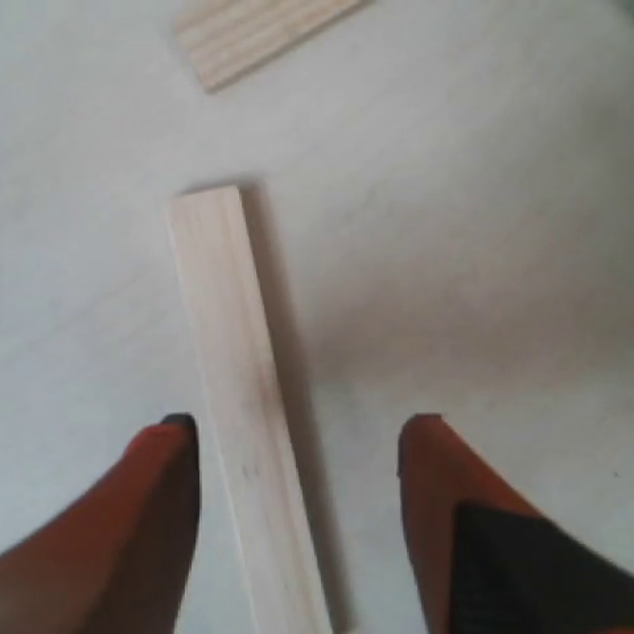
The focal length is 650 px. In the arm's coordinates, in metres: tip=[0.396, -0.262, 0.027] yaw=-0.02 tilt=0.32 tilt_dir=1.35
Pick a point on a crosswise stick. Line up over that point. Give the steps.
Crosswise stick: at (215, 264)
Where the gripper would land: (294, 415)
Error right in the image ≈ -0.019 m
Error up in the image ≈ 0.036 m
Image right, in the arm's axes = (cos(yaw), sin(yaw)) = (cos(-0.02), sin(-0.02)) = (1.000, -0.020)
Image up, in the arm's axes = (-sin(yaw), cos(yaw)) = (0.020, 1.000)
Move = error right × image right + error up × image up = -0.019 × (1.000, -0.020) + 0.036 × (0.020, 1.000) = (-0.018, 0.036) m
New position = tip + move = (0.396, -0.262) + (-0.018, 0.036) = (0.378, -0.226) m
Length of the move = √((-0.018)² + 0.036²) = 0.040 m
Lined up before moving (within 0.02 m)? 0.040 ≥ 0.02, so no
